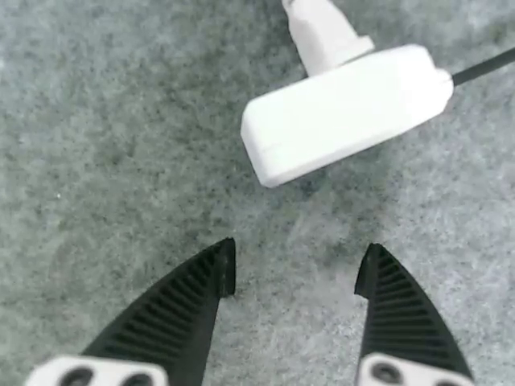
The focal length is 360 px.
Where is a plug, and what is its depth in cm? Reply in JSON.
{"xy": [322, 33], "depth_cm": 9.5}
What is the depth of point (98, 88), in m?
0.115
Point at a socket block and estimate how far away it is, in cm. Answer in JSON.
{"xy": [347, 112], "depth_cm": 8.6}
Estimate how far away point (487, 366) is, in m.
0.146
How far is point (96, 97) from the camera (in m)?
0.116
